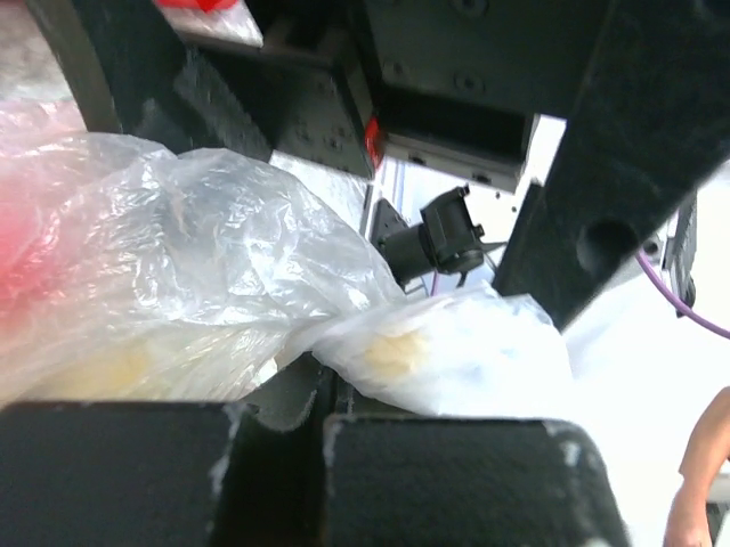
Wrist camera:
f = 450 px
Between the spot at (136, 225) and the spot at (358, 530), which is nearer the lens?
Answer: Going with the spot at (358, 530).
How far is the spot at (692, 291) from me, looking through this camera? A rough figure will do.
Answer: Close to 0.89 m.
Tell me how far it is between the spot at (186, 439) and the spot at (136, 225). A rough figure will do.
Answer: Estimated: 0.07 m.
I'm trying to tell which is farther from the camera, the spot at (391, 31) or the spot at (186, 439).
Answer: The spot at (391, 31), by depth.
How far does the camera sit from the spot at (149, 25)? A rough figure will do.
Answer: 0.10 m, roughly.
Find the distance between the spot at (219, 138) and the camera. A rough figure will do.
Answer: Close to 0.13 m.
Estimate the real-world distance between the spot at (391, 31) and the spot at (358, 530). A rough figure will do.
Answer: Close to 0.08 m.
